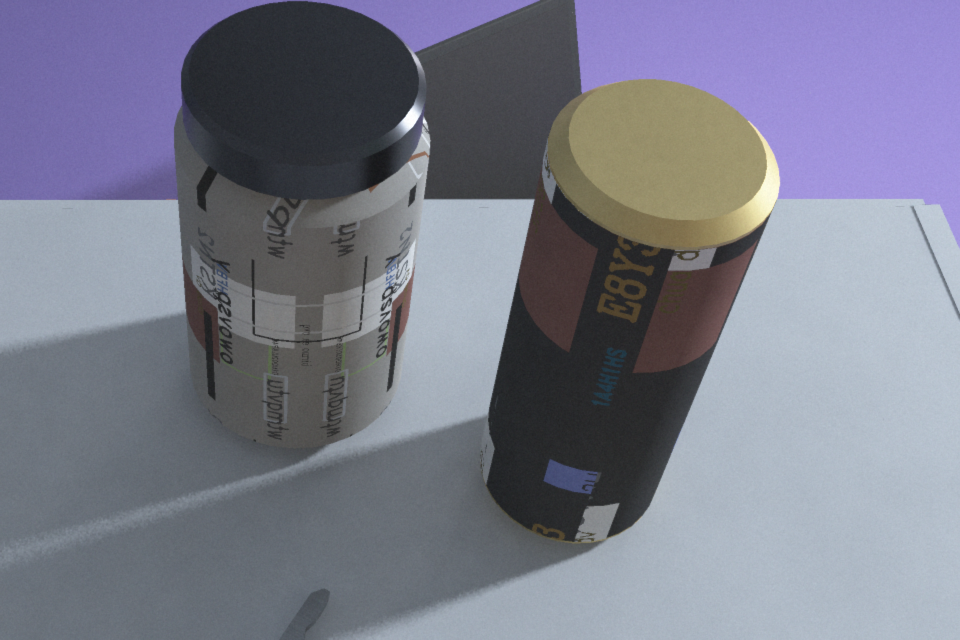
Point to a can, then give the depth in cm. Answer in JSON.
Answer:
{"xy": [620, 301], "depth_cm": 30.6}

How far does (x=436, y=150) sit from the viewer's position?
117.8cm

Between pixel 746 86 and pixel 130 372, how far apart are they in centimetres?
113.5

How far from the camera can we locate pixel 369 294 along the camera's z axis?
35.1cm

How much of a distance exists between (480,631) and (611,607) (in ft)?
0.125

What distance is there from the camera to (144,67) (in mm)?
1349

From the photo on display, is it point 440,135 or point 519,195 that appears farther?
point 519,195

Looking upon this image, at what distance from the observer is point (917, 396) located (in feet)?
1.449

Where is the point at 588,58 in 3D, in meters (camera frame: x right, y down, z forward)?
(0.115, -0.276, 1.441)

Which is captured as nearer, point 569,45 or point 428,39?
point 569,45

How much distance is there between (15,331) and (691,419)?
209 millimetres

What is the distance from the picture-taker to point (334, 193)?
318 millimetres

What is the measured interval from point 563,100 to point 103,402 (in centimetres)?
89.7

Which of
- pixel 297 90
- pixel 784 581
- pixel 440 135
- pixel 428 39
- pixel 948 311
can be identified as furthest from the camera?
pixel 428 39

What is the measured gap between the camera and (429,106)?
1.154 meters

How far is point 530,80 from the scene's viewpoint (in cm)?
121.5

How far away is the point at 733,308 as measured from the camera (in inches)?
17.96

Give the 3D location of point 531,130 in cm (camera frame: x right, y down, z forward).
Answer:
(4.7, -17.2, 124.0)
